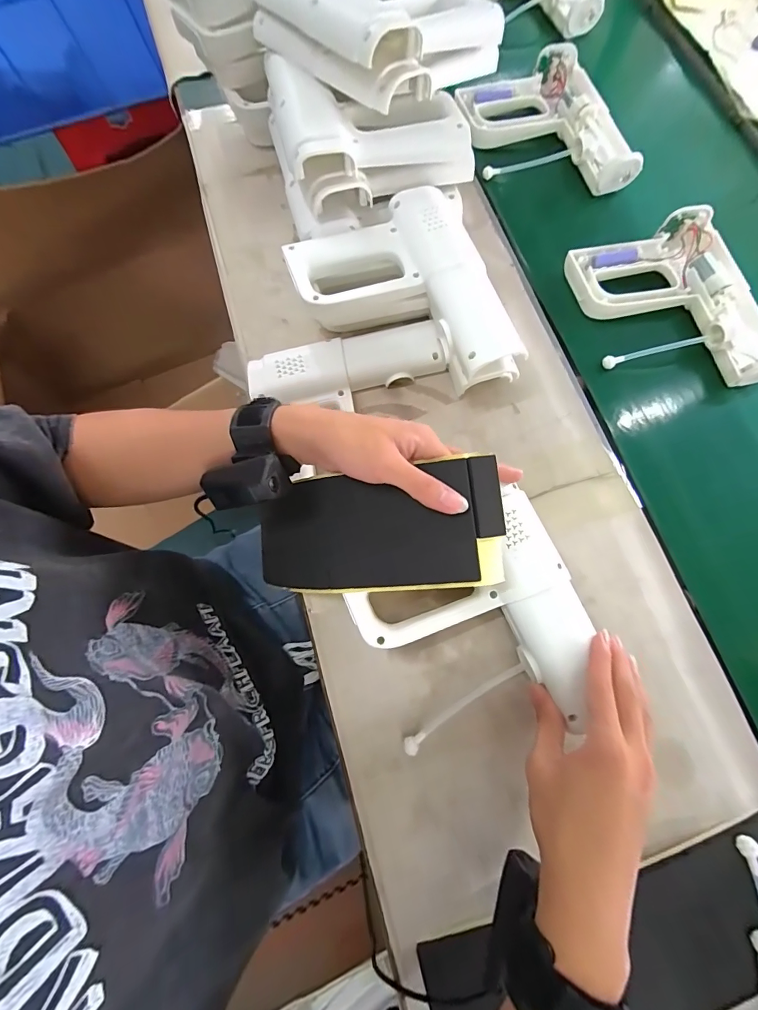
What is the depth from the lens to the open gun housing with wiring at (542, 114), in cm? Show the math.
Edges: (541, 49), (626, 186)
Physical span across the line of sight ≈ 21.1 cm
Span in pixels = √((626 − 541)² + (186 − 49)²) = 161 px
Focal length ≈ 420 px
Depth = focal length × physical span ÷ span in pixels = 420 × 21.1 ÷ 161 = 55.0 cm
